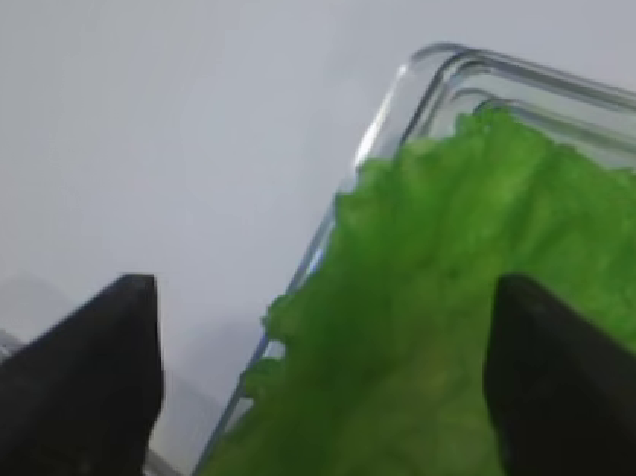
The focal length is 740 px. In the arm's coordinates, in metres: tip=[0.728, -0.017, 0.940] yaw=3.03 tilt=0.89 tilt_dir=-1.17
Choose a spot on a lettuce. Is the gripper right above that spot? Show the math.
Lettuce: pixel (361, 458)
Spot straight below the gripper: (349, 337)
Offset right in the picture: about -0.007 m
Offset up in the picture: about -0.019 m
Picture right, in the arm's axes = (cos(yaw), sin(yaw)) = (cos(3.03), sin(3.03)) = (-0.994, 0.111)
Picture up, in the arm's axes = (-sin(yaw), cos(yaw)) = (-0.111, -0.994)
Move = offset right * picture right + offset up * picture up = -0.007 * (-0.994, 0.111) + (-0.019) * (-0.111, -0.994) = (0.009, 0.018) m
New position = tip + move = (0.728, -0.017) + (0.009, 0.018) = (0.737, 0.001) m
Length of the move = sqrt(0.009^2 + 0.018^2) = 0.02012 m
Lined up (within 0.02 m)? 0.02012 >= 0.02, so no
